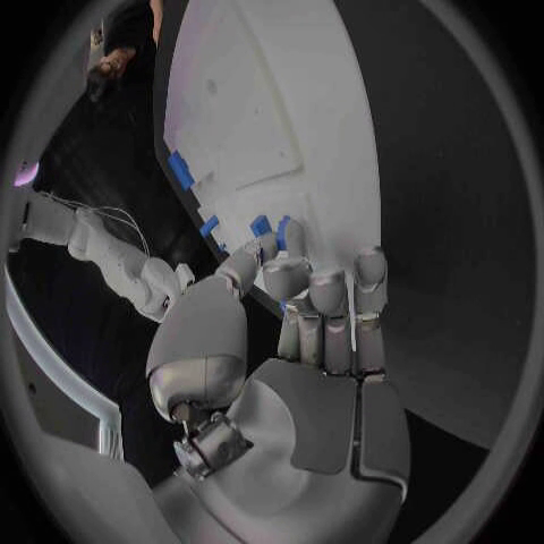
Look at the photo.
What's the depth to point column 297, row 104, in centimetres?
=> Roughly 7.6 centimetres.
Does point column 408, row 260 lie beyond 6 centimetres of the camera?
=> yes
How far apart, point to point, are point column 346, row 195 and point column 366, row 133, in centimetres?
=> I get 3.7 centimetres.
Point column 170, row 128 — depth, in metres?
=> Roughly 0.207 metres from the viewpoint.
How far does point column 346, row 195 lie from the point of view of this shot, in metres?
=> Maybe 0.096 metres.
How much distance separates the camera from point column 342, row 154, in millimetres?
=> 80 millimetres, roughly.
